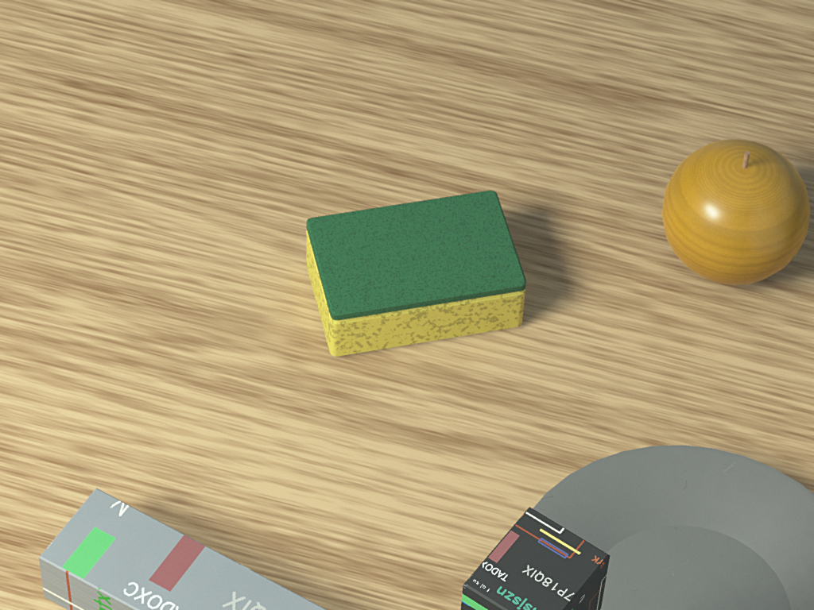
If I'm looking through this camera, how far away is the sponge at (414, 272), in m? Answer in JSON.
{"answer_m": 1.29}
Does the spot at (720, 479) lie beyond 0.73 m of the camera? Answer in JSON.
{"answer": true}
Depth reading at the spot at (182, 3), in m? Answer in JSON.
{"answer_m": 1.46}
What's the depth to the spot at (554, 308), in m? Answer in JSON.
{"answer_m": 1.33}
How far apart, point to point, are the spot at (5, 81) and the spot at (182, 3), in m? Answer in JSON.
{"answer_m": 0.11}
